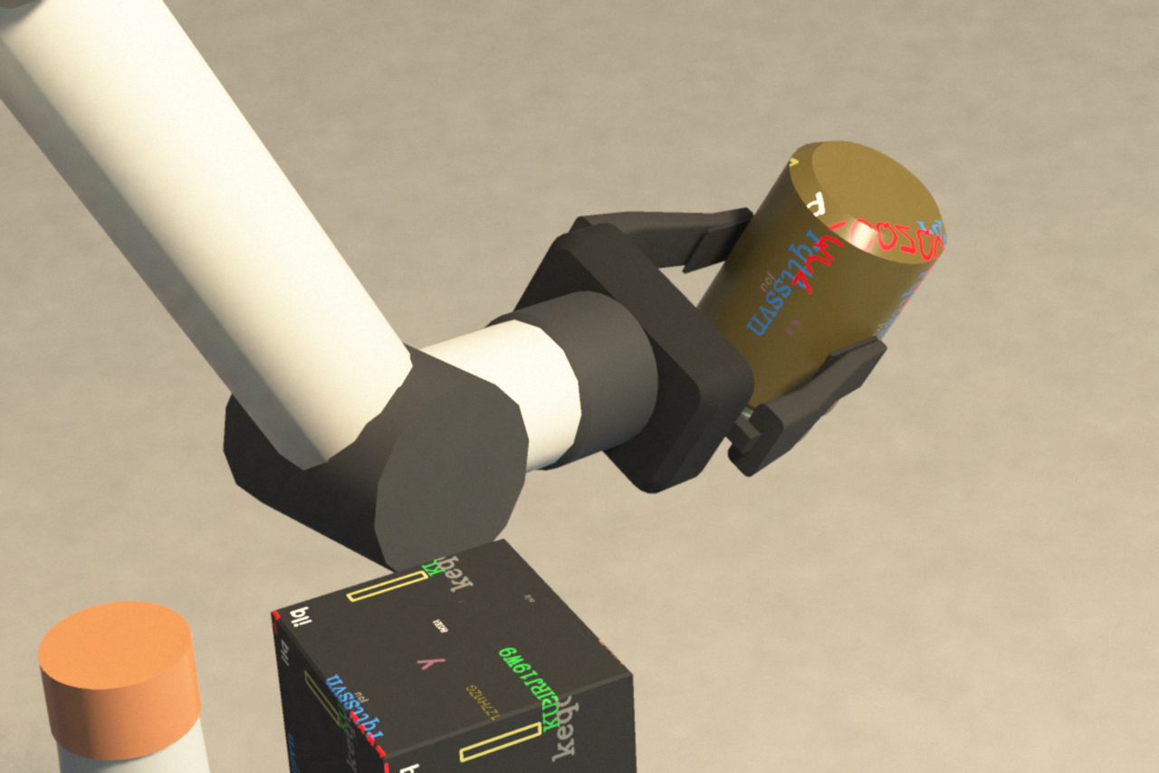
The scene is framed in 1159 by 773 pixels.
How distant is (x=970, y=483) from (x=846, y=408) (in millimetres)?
168

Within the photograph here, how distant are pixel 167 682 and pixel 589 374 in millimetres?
361

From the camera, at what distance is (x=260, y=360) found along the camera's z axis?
2.473 ft

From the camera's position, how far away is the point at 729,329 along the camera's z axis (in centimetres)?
97.6

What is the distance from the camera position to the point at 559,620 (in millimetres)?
682

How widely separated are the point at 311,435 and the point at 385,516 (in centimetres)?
3.2

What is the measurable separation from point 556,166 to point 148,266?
217.9 centimetres

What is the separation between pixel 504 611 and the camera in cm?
68.6

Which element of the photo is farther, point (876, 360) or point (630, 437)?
point (876, 360)

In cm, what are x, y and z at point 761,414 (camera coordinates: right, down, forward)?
(6.2, 0.9, 90.4)

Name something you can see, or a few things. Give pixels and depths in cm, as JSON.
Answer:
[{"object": "jar", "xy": [823, 263], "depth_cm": 94.3}]

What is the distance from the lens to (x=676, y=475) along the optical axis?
897 mm

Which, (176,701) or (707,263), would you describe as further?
(707,263)

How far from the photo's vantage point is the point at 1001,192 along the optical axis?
2.791m

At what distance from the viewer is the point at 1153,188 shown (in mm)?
2783

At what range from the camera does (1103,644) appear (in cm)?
206.9

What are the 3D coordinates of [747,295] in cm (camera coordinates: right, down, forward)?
(6.2, -3.3, 96.7)
